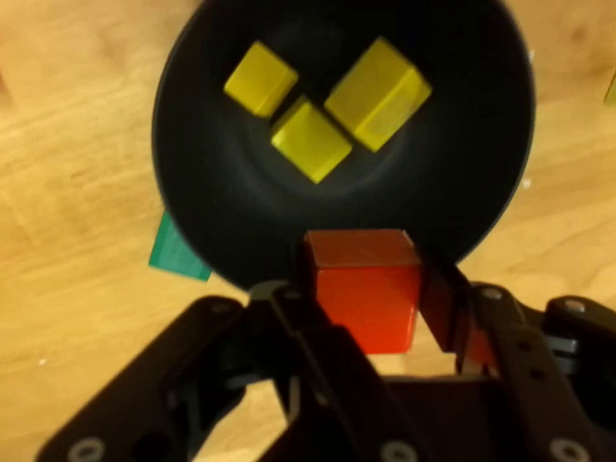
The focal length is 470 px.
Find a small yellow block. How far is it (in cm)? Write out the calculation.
Location: (260, 79)
Opposite edges: (242, 105), (278, 58)
Apparent size = √((278 − 242)² + (105 − 58)²) = 59 px
Physical size ≈ 2.8 cm
Depth = focal length × physical size / apparent size = 470 × 2.8 / 59 = 22.3 cm
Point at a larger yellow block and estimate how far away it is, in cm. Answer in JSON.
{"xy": [376, 96], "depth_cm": 22.7}
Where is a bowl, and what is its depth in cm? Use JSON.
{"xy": [231, 199], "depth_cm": 26.8}
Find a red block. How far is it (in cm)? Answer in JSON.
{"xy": [369, 310], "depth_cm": 15.3}
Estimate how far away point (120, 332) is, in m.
0.34
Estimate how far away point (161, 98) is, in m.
0.19
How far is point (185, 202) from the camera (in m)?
0.23
